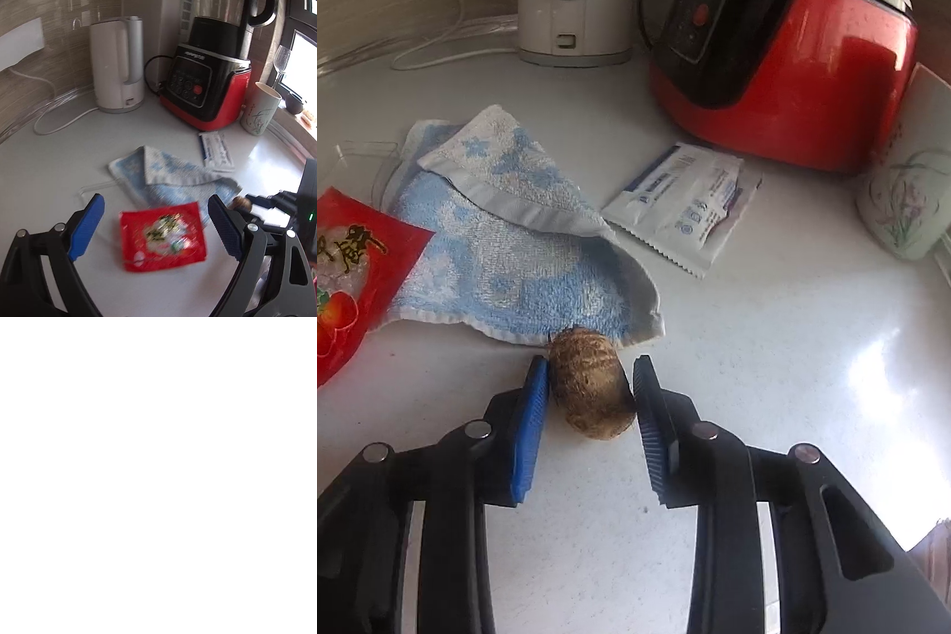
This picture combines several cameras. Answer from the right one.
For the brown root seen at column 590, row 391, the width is 1.0 inches.
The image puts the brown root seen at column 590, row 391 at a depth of 4.3 inches.
